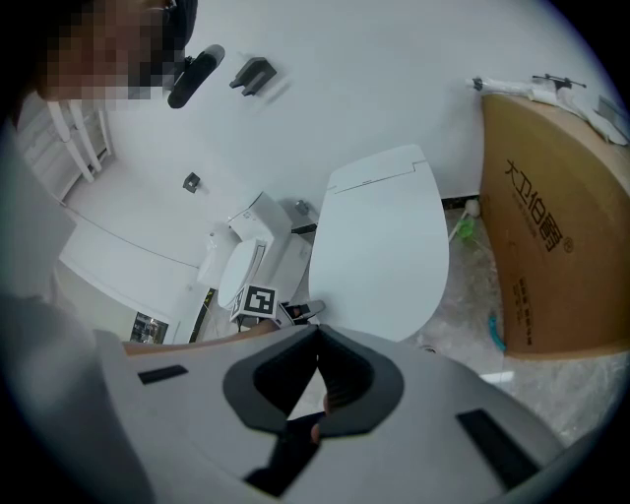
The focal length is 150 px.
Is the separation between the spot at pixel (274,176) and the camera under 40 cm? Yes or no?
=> No
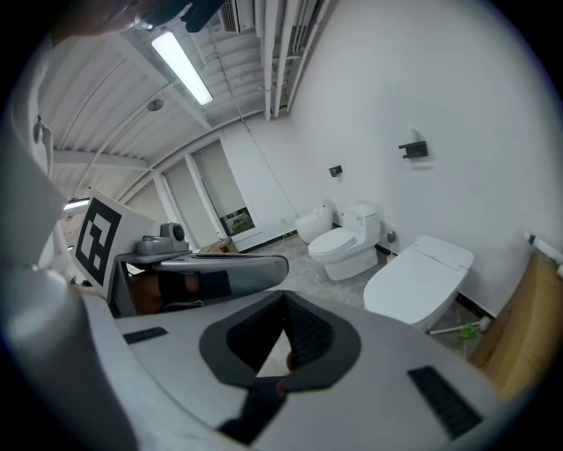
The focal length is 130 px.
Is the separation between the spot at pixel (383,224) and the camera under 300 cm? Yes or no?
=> Yes
